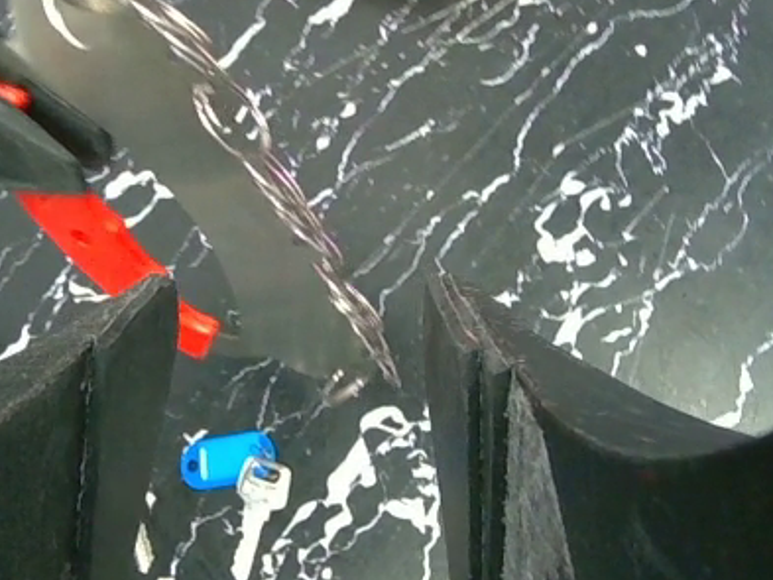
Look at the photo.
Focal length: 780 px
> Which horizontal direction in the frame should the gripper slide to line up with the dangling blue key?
left
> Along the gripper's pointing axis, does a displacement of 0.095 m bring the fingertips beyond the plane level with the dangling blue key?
yes
